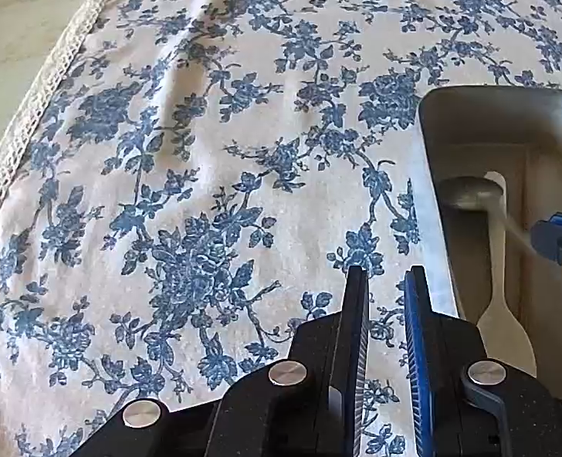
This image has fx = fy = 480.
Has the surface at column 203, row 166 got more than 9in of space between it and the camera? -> yes
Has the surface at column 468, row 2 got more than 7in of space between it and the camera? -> yes
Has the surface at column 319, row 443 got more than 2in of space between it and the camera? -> yes
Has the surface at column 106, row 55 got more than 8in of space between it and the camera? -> yes
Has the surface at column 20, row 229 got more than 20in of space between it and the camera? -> no
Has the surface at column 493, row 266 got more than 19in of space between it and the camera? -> no
